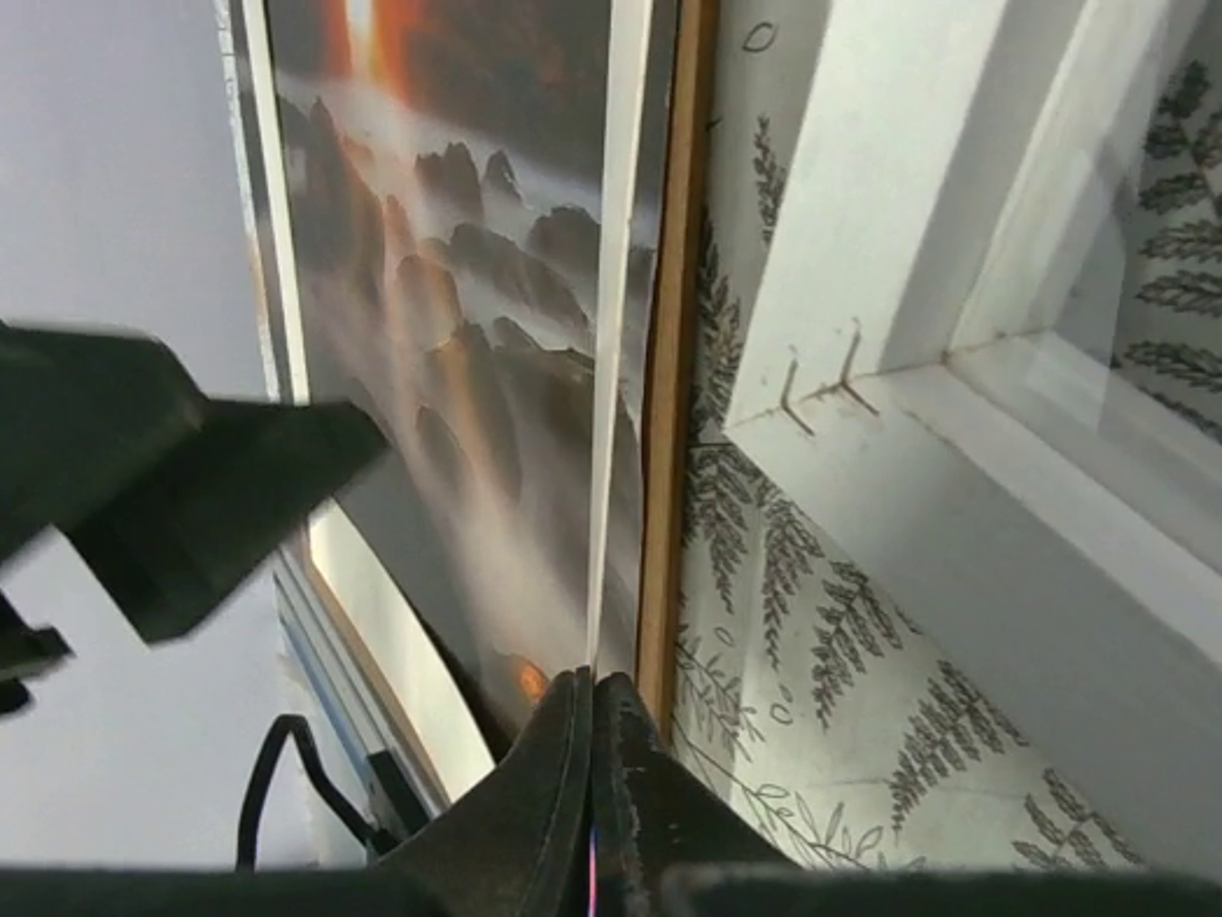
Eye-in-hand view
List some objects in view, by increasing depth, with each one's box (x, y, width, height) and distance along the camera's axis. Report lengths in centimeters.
1. fern print fabric: [667, 0, 473, 870], 15.0 cm
2. landscape picture: [266, 0, 394, 735], 21.9 cm

